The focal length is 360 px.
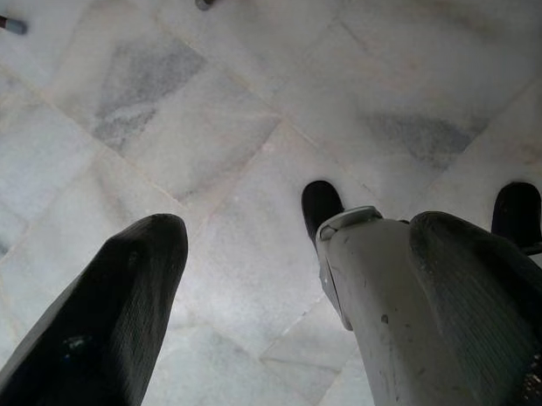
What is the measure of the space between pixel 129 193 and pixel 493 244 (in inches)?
27.20

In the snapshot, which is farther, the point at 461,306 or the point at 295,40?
the point at 295,40

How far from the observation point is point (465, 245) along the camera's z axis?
0.077 meters

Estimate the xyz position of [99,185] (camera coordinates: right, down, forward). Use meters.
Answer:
(-0.337, -0.034, 0.694)

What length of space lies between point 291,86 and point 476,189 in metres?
0.376

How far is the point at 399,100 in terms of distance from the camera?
0.624m

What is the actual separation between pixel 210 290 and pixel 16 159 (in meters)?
0.476

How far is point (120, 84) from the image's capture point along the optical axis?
2.224ft

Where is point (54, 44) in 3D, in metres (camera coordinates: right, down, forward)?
(-0.426, -0.313, 0.692)

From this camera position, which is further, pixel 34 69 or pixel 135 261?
pixel 34 69

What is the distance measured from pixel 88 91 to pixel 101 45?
0.091m

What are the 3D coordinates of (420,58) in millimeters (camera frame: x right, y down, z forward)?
(261, -253, 617)

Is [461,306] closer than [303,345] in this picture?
Yes

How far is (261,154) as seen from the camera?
25.70 inches

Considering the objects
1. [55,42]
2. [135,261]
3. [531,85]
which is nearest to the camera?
[135,261]

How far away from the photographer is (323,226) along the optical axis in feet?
1.221

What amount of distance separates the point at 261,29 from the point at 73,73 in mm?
377

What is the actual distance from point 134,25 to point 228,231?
43.2 centimetres

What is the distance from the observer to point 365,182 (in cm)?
63.6

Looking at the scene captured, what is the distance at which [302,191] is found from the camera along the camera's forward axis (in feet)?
2.126

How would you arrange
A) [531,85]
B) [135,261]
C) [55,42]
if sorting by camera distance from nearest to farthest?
[135,261], [531,85], [55,42]

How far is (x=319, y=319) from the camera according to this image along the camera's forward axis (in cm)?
65.5

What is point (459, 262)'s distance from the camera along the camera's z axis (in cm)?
7.7
